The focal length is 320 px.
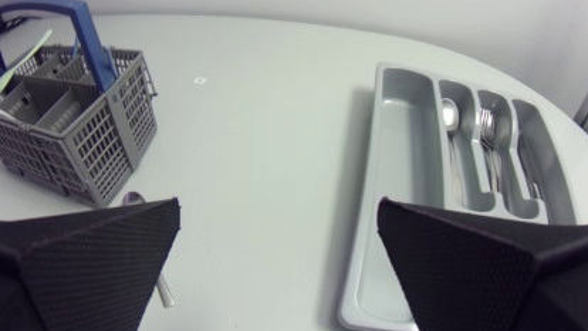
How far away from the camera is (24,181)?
322mm

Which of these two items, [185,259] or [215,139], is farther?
[215,139]

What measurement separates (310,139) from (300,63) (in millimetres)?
189

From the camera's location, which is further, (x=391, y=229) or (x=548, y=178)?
(x=548, y=178)

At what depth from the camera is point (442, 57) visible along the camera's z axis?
593 mm

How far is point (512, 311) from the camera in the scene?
0.045 metres

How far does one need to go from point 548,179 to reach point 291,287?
1.206ft

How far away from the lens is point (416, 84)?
0.443m

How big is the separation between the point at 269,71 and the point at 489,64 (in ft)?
1.814

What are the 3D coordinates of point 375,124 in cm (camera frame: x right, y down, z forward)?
(9.2, -4.5, 35.5)

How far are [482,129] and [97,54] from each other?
49.4 cm

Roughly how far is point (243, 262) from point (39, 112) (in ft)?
0.999

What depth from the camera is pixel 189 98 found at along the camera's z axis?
45.5cm

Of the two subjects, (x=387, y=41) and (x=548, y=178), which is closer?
(x=548, y=178)

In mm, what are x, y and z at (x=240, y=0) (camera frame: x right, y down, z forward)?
(-118, -365, 646)

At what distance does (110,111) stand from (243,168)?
0.163 m

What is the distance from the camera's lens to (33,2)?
0.198 m

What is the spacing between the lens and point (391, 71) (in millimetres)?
437

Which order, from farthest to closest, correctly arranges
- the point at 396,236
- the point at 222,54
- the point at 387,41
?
the point at 387,41 > the point at 222,54 > the point at 396,236

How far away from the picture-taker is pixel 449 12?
59.1cm

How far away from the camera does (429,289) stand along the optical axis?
75mm

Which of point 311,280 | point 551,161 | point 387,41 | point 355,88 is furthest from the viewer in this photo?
point 387,41

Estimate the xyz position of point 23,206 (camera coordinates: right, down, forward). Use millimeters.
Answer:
(-333, 65, 296)
